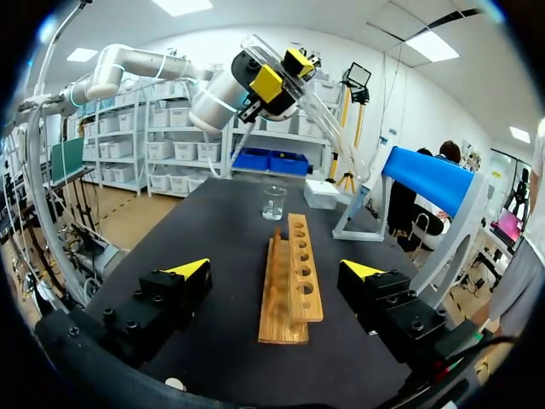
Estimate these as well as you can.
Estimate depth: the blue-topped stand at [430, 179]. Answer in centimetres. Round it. 20
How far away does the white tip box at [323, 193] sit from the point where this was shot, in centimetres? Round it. 60
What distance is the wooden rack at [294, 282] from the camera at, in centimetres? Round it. 20
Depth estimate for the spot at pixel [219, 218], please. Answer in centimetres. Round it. 49
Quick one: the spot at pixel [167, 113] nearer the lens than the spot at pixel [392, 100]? yes
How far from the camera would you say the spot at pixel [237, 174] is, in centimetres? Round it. 228
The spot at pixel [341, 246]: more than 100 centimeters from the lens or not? no
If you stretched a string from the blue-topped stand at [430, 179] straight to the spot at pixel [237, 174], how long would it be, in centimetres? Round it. 222
